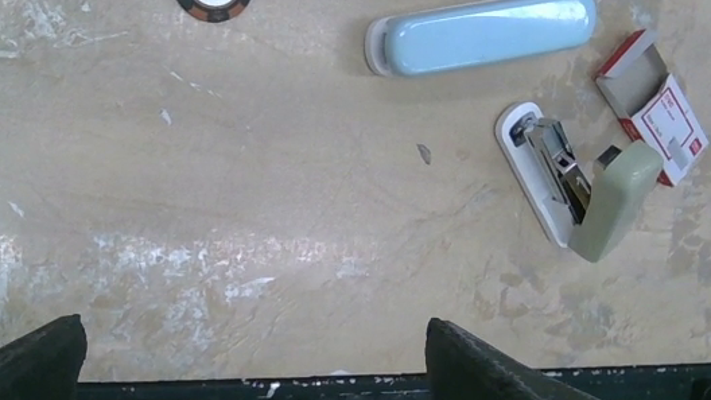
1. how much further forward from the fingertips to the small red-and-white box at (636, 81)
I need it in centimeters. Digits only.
23.1
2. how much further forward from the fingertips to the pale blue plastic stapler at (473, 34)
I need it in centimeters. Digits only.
17.0
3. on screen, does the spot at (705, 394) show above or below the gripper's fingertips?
below
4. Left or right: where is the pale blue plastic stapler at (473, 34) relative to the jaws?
right
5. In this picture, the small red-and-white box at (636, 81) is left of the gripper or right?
right
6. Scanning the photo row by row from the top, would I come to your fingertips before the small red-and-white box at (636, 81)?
no
